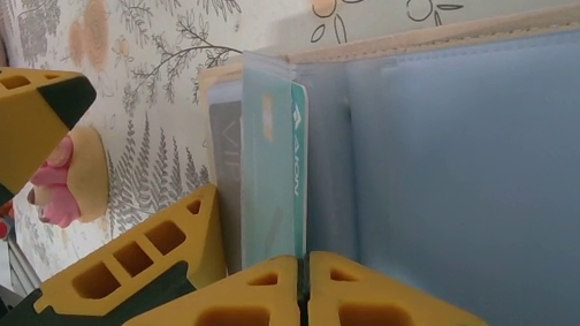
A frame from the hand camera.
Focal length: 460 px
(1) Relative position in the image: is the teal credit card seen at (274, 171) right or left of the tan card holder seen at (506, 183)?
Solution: Left
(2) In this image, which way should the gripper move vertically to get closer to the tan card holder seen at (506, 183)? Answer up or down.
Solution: Up
